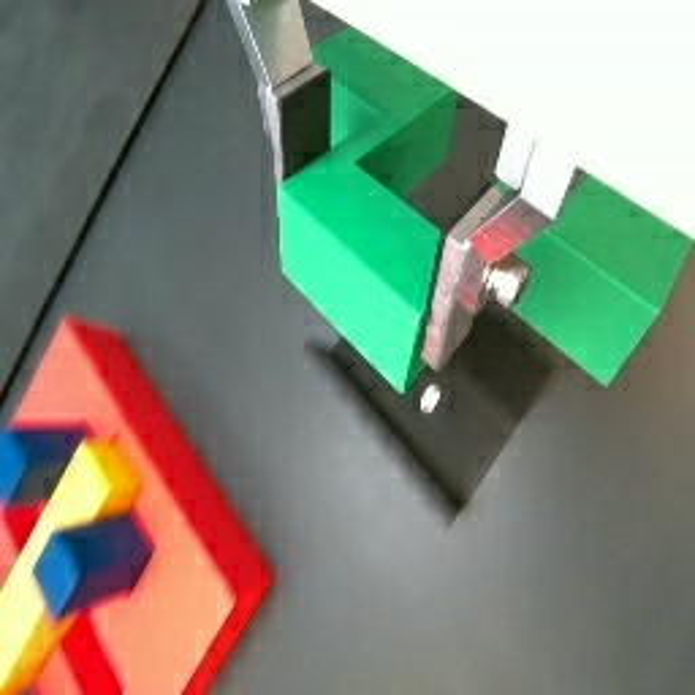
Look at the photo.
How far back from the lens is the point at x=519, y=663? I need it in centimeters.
25.5 centimeters
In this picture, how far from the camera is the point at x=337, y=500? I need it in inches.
12.1 inches
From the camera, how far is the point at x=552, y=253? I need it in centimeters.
15.3 centimeters
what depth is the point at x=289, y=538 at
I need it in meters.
0.316 meters
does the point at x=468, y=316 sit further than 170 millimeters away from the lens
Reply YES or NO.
NO
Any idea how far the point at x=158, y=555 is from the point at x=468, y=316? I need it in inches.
10.2 inches
